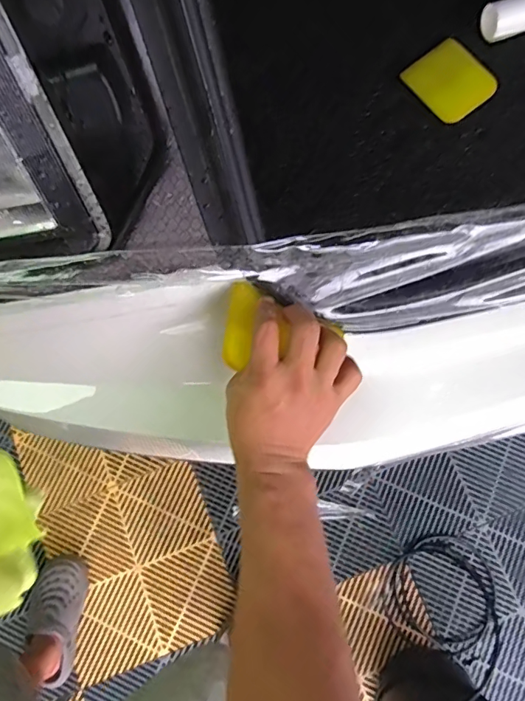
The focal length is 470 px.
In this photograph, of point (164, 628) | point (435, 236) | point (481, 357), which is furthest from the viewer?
point (164, 628)

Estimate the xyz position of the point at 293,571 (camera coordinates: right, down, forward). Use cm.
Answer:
(2.2, 15.6, 33.3)

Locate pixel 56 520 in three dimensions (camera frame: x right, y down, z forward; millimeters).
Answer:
(-486, 401, 1113)

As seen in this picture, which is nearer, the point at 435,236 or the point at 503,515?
the point at 435,236

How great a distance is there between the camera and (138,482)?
43.89 inches

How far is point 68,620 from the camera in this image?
3.286ft

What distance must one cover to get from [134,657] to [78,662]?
4.85 inches

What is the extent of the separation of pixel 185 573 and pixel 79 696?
1.083 feet

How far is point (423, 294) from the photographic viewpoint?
42.4 centimetres

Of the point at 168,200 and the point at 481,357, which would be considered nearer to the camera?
the point at 168,200

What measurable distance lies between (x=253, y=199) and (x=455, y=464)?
0.968 meters

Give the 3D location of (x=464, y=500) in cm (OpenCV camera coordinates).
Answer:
(46.4, 34.6, 108.7)

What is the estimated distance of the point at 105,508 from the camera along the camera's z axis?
1.108 metres

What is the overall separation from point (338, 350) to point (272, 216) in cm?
16.1

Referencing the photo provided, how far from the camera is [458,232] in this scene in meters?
0.407

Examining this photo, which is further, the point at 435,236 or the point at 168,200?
the point at 435,236

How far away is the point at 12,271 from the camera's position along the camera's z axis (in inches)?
13.60

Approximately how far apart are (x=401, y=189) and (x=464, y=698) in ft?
2.729

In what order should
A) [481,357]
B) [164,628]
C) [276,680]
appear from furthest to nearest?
[164,628] > [481,357] > [276,680]

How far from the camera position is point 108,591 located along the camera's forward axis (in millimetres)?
1083

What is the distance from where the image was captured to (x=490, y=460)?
3.609 ft

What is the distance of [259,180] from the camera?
460 millimetres

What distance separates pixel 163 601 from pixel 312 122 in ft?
3.388
